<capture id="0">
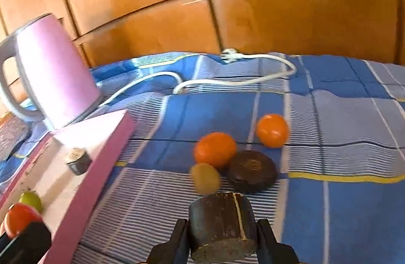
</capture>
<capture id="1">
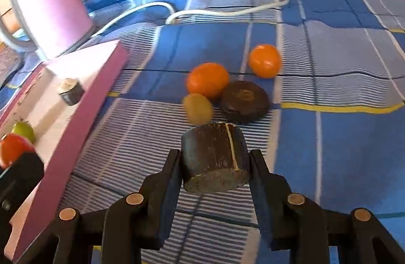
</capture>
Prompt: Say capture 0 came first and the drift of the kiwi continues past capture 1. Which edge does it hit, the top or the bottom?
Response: the top

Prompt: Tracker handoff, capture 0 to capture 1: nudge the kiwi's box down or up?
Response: up

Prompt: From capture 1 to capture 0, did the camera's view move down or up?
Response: up

